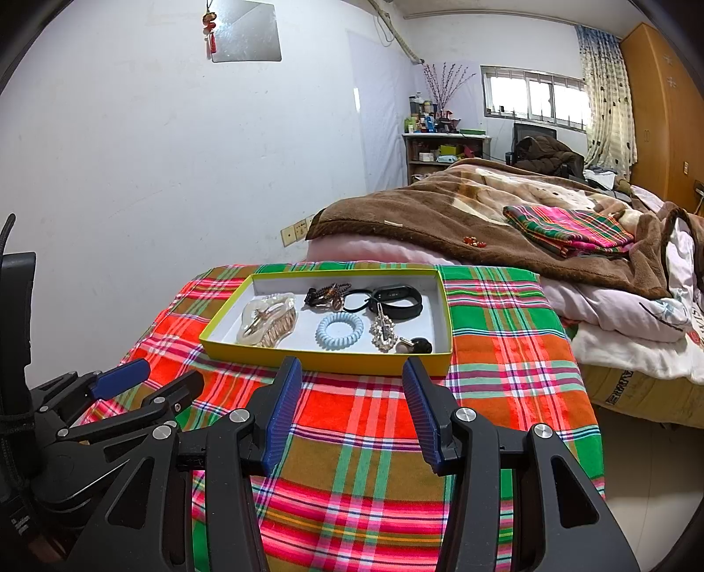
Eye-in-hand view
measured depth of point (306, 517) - 0.146 metres.
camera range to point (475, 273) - 0.383 metres.
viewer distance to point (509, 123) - 1.787 metres.
